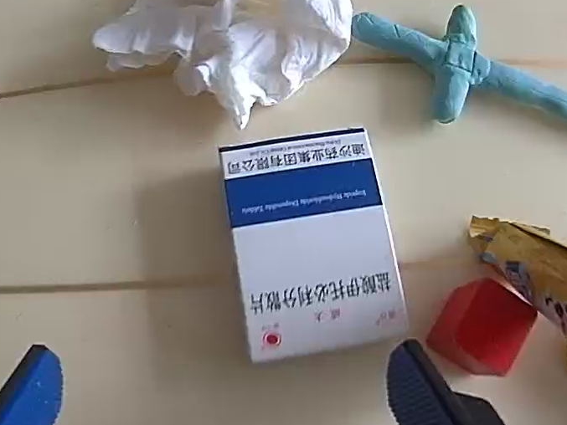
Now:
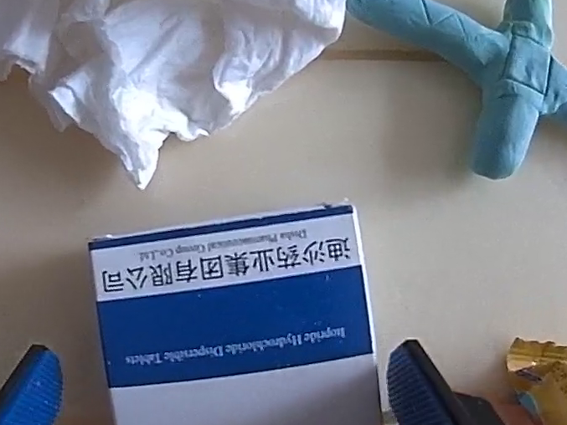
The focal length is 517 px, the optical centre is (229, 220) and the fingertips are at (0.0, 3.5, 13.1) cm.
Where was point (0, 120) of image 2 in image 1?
[140, 98]
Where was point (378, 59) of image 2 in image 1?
[371, 63]
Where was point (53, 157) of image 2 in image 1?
[177, 118]
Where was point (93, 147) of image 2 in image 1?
[211, 107]
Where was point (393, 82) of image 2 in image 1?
[381, 74]
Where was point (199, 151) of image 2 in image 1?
[271, 112]
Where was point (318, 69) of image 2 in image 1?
[337, 69]
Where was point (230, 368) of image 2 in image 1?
[303, 212]
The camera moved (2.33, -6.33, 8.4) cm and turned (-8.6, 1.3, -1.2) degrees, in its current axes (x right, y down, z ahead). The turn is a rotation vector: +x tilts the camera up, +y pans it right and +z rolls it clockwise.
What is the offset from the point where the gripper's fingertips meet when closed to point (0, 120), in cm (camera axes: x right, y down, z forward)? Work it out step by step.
Same point in image 1: (140, 98)
Lens distortion: too large to triangulate
Depth by eye ≈ 13.9 cm
Right of the camera ≈ -6.7 cm
Down from the camera ≈ -2.9 cm
Offset = (right, down, depth) - fingertips = (-6.7, -2.9, 13.9) - (0.0, 3.5, 13.1) = (-6.7, -6.4, 0.8) cm
Is that point where the fingertips would close? no
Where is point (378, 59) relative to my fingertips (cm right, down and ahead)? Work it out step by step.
Same point in image 1: (371, 63)
Lens distortion: too large to triangulate
Depth by eye ≈ 13.7 cm
Right of the camera ≈ 4.2 cm
Down from the camera ≈ -4.5 cm
Offset = (right, down, depth) - fingertips = (4.2, -4.5, 13.7) - (0.0, 3.5, 13.1) = (4.2, -8.0, 0.6) cm
Is that point where the fingertips would close? no
